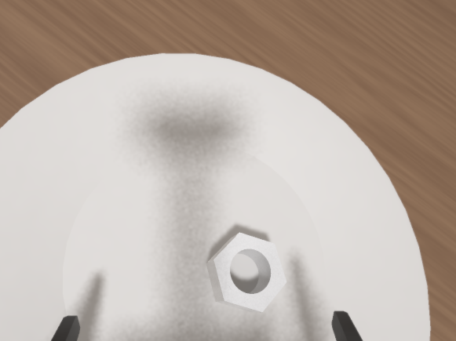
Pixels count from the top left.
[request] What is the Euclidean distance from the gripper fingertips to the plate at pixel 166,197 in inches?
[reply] ~3.0 inches
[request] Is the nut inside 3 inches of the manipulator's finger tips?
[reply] yes
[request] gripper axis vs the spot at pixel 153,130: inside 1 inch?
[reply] no
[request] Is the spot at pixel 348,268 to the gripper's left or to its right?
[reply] right
